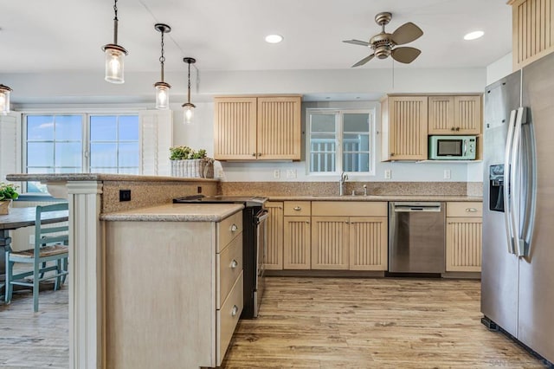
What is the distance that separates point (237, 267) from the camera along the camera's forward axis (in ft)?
6.59

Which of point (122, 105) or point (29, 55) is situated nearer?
point (29, 55)

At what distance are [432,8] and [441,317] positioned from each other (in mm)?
2458

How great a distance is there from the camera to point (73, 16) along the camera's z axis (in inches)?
98.0

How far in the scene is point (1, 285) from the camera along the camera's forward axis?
2.81m

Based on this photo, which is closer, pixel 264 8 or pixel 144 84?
pixel 264 8

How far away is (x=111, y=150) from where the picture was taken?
4152 millimetres

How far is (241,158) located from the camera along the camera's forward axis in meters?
3.66

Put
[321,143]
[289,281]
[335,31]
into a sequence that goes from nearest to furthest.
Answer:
[335,31] → [289,281] → [321,143]

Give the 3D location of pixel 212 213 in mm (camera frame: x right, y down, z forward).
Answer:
(-337, 152, 1547)

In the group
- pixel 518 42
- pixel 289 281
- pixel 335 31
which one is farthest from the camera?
pixel 289 281

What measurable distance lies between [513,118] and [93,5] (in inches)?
123

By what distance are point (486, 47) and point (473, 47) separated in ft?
0.48

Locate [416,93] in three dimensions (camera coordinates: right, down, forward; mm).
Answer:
(1669, -1080, 3531)

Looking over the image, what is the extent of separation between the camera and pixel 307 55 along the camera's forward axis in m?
3.22

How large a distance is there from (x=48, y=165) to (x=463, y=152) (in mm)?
5459

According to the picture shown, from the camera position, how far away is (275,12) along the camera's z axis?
7.99 feet

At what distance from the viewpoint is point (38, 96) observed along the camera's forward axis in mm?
3771

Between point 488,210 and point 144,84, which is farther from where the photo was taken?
point 144,84

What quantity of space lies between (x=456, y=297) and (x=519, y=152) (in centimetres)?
160

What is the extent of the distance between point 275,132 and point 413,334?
2.50 m

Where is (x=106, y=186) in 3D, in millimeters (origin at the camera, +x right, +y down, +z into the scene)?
(-854, 11, 1478)

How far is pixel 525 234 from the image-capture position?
1.79 metres
